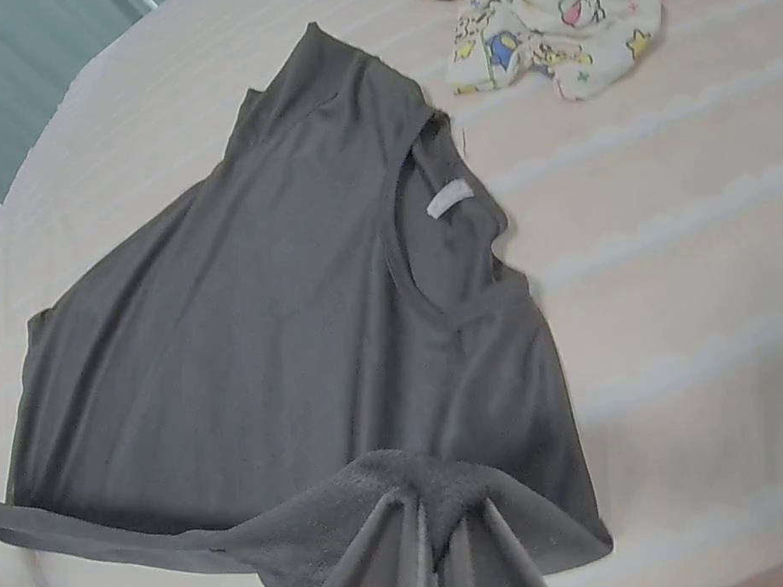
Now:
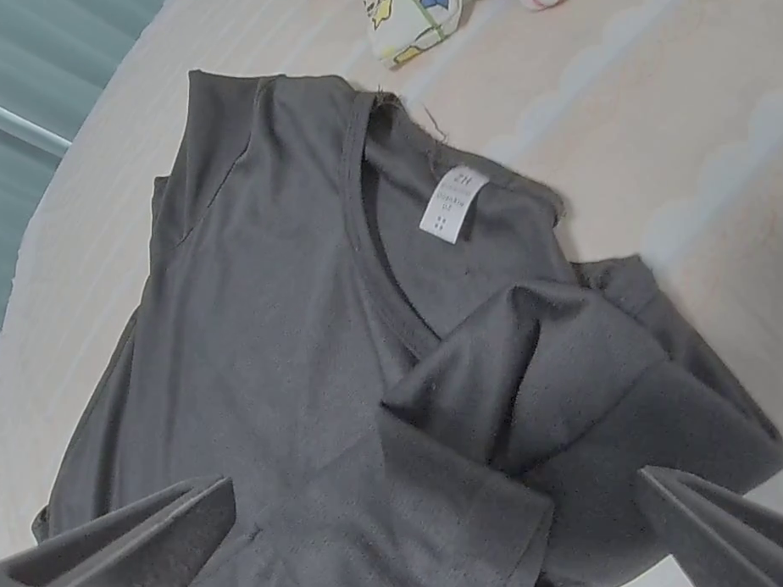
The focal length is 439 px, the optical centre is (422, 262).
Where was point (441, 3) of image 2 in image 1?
[503, 65]
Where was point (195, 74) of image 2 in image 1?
[312, 26]
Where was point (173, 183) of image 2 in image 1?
[264, 98]
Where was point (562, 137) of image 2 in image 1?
[532, 190]
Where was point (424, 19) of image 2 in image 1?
[487, 72]
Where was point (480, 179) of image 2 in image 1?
[468, 191]
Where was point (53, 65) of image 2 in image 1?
out of view
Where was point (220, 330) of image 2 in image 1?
[268, 221]
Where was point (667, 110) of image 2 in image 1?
[598, 200]
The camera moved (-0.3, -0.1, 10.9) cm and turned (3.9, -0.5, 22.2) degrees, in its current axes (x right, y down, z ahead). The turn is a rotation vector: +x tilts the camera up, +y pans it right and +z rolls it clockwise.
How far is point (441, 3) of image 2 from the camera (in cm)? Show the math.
Match in image 1: (503, 65)
Lens distortion: too large to triangulate
Depth ≈ 22.2 cm
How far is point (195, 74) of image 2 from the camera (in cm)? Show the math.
Match in image 1: (312, 26)
Lens distortion: too large to triangulate
Depth ≈ 31.0 cm
